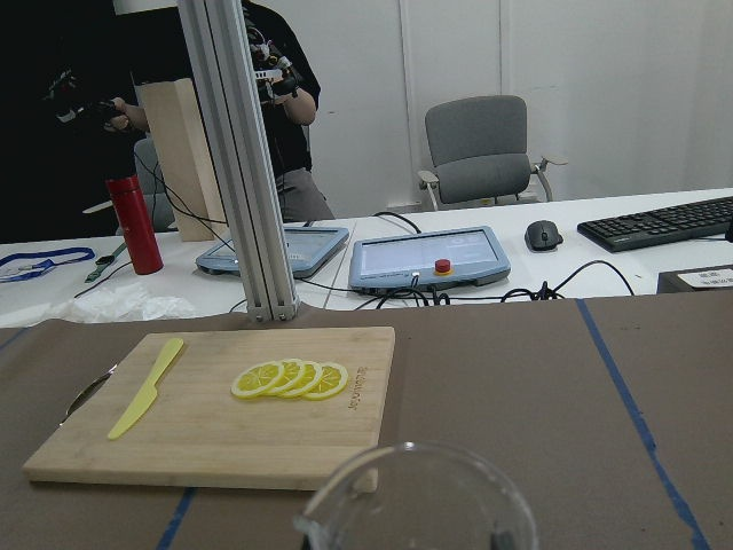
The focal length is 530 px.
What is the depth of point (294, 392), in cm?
53.6
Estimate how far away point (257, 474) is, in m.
0.450
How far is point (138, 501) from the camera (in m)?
0.461
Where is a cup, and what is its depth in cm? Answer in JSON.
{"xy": [406, 495], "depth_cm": 41.7}
